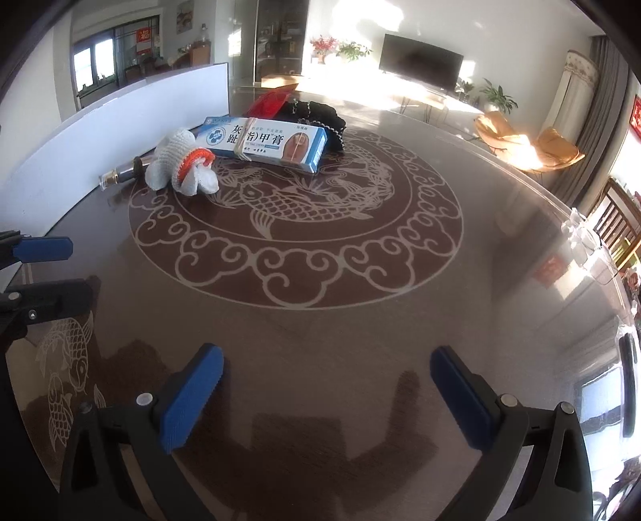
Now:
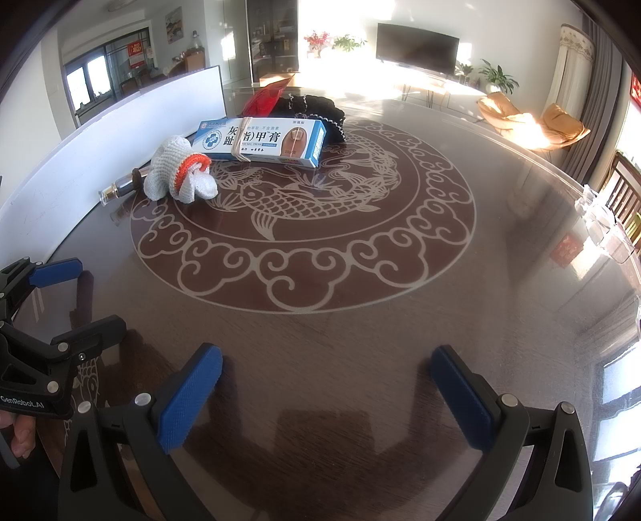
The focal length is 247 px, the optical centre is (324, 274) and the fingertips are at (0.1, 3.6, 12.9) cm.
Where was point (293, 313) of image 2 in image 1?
[287, 309]
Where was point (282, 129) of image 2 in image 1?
[285, 133]
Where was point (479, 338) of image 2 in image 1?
[459, 344]
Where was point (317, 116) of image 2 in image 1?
[319, 123]
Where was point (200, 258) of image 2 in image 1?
[199, 250]
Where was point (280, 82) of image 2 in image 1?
[287, 87]
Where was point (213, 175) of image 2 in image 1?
[215, 171]
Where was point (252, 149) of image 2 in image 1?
[255, 149]
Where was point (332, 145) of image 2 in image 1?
[331, 152]
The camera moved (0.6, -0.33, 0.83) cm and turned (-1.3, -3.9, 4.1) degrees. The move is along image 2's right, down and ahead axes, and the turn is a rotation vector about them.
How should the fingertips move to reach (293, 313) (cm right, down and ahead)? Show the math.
Same point in image 1: (287, 309)
Lens distortion: small
Without the rotation = (287, 309) rotated by (1.3, 3.9, -4.1) degrees = (306, 305)
Disparity in x = 306 - 293 = 13 px
Pixels from centre = 306 - 324 = -18 px
Depth = (focal length × move right - pixels from centre × move ahead) / disparity = (247 × 0.6 - (-18) × 0.83) / 13 = (148.2 - (-14.94)) / 13 = 163.14 / 13 = 12.5 cm
Right of the camera = (x - centre x) × depth / focal length = (293 - 324) × 12.5 / 247 = -1.6 cm
Down from the camera = (y - centre y) × depth / focal length = (313 - 274) × 12.5 / 247 = 2.0 cm
Offset = (right, down, depth) - fingertips = (-1.6, 2.0, 12.5) - (0.1, 3.6, 12.9) = (-1.7, -1.6, -0.4) cm
Between the fingers? maybe
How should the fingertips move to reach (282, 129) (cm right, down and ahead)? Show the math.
Same point in image 1: (285, 133)
Lens distortion: too large to triangulate
Depth ≈ 19.2 cm
Right of the camera ≈ -3.8 cm
Down from the camera ≈ -13.0 cm
Offset = (right, down, depth) - fingertips = (-3.8, -13.0, 19.2) - (0.1, 3.6, 12.9) = (-3.9, -16.6, 6.3) cm
Between the fingers? no
